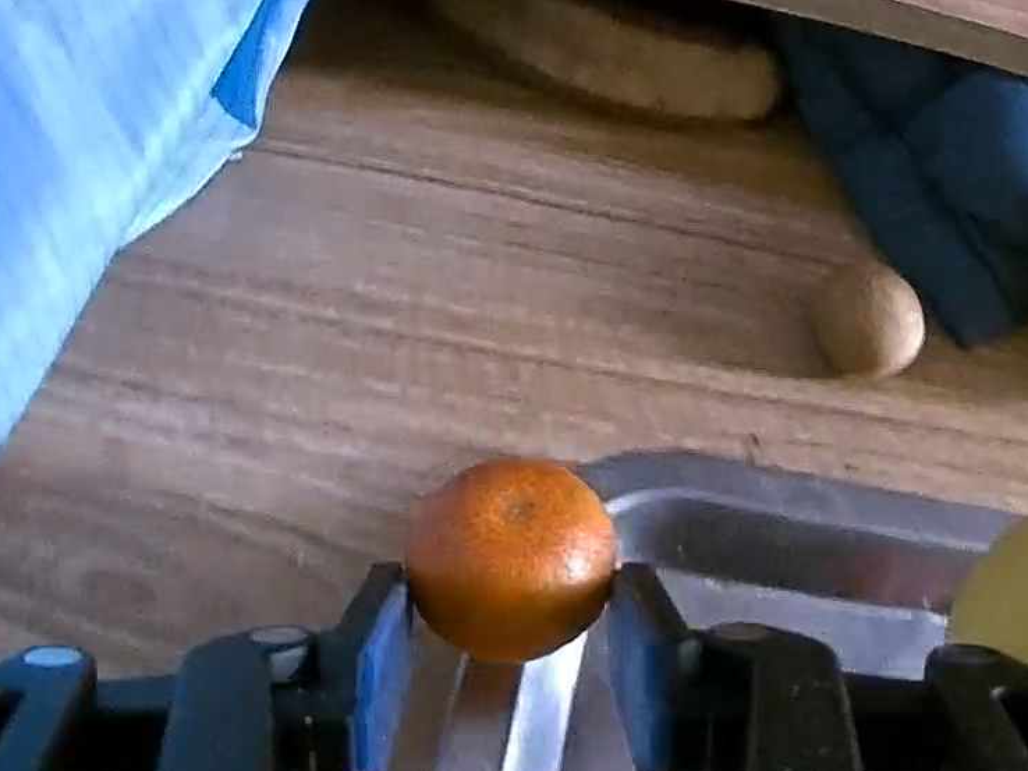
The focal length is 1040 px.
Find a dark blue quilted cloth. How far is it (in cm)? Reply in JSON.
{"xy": [960, 170], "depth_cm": 24.8}
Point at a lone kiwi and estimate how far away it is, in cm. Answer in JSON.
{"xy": [869, 319], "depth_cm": 22.8}
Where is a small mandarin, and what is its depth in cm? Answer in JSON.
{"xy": [514, 561], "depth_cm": 14.3}
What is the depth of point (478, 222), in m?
0.260
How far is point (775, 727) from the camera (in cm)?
8.2
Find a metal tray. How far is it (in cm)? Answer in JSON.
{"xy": [793, 533], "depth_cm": 19.8}
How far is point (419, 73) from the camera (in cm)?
29.3
